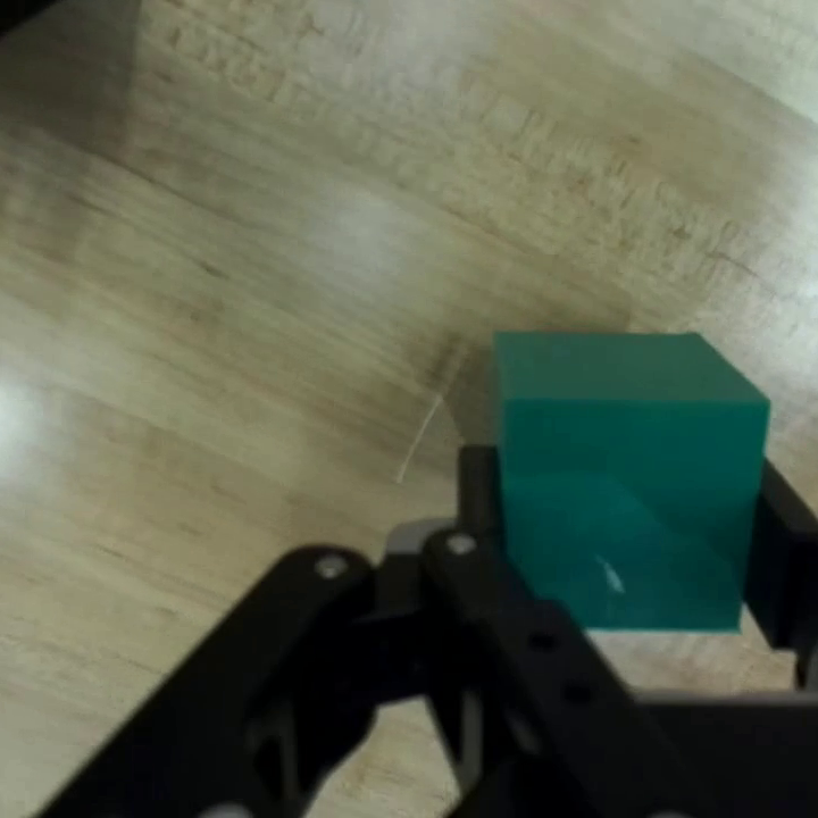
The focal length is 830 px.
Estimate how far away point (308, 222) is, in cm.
18.6
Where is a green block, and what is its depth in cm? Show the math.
Position in the image: (632, 375)
Endpoints: (501, 481), (759, 483)
Apparent size = sqrt((759 - 501)**2 + (483 - 481)**2) = 258 px
True size ~ 4.5 cm
Depth = focal length * true size / apparent size = 830 * 4.5 / 258 = 14.5 cm
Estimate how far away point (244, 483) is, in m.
0.203
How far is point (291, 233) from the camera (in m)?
0.187
